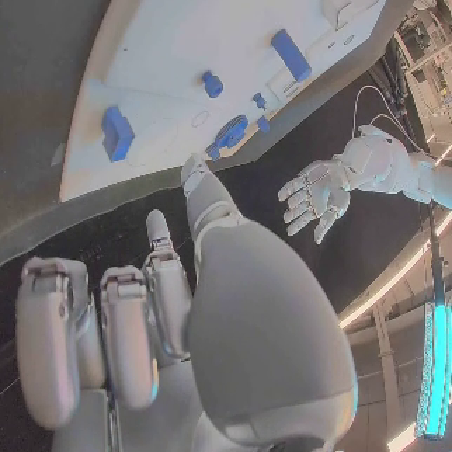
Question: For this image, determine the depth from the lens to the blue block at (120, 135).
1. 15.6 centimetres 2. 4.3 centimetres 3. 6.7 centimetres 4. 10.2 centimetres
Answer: 4. 10.2 centimetres

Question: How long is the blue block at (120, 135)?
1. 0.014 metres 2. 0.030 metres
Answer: 2. 0.030 metres

